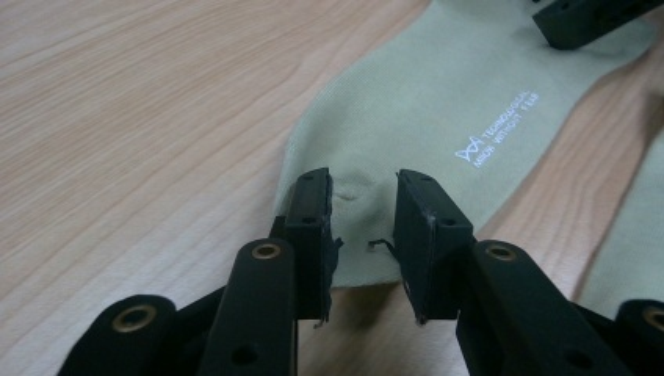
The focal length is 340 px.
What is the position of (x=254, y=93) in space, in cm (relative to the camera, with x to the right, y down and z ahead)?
(-3.1, -3.8, 13.8)

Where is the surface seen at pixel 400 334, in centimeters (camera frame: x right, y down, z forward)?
(2.0, 4.2, 9.7)

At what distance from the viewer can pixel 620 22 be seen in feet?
0.382

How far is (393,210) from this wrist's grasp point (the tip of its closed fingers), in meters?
0.016

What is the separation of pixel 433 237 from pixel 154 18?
0.163m

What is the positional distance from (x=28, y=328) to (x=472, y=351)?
0.389ft

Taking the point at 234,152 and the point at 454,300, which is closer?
the point at 454,300

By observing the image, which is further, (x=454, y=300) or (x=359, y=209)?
(x=359, y=209)

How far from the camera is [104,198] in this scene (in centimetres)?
11.6

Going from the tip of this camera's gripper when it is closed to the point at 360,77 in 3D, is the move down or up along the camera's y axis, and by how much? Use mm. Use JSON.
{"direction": "up", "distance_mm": 47}

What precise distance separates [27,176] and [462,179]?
14.9 cm

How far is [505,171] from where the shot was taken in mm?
106

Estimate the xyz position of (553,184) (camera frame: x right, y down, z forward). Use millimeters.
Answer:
(80, -1, 120)

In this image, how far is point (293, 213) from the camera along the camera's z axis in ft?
0.247

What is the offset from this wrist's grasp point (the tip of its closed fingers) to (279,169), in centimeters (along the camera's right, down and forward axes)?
(-2.8, -1.3, 0.6)

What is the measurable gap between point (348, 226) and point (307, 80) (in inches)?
2.89

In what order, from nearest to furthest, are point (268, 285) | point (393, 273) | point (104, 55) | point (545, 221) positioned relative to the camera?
point (268, 285)
point (393, 273)
point (545, 221)
point (104, 55)

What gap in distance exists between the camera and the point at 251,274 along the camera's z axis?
0.063 m

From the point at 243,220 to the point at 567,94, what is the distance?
0.130 metres

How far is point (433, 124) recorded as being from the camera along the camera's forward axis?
114 millimetres

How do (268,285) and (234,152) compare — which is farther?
(234,152)

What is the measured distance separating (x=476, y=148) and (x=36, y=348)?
14.3 centimetres

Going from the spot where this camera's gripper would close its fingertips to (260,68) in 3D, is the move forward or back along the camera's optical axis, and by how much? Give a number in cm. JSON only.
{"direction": "forward", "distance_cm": 3.2}

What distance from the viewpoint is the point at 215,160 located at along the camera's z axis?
12.3 centimetres

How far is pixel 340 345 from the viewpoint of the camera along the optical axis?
0.095 metres

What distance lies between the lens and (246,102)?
0.445ft

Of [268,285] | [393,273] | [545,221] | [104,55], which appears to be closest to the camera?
[268,285]
